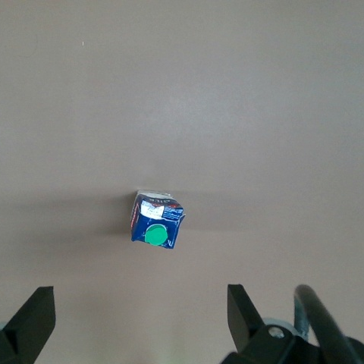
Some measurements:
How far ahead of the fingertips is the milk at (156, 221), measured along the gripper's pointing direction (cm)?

Only counting the approach direction, the milk at (156, 221) is forward of the fingertip plane by 27.4 cm.

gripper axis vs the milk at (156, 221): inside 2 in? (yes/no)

yes

